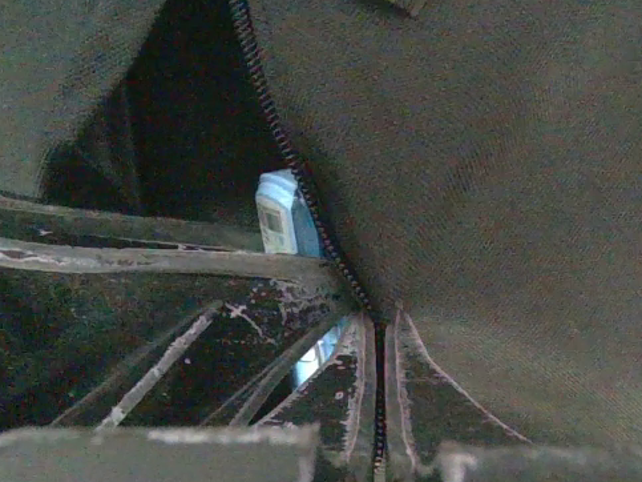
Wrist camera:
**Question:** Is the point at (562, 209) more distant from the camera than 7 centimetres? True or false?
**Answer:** true

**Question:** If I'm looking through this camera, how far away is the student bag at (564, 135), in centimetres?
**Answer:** 16.9 centimetres

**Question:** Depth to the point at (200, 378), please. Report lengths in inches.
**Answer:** 4.9 inches

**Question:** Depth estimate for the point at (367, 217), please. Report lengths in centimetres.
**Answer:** 16.7 centimetres

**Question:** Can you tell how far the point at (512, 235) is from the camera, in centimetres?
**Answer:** 17.6 centimetres

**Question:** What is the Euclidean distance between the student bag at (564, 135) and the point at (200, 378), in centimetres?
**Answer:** 12.6 centimetres

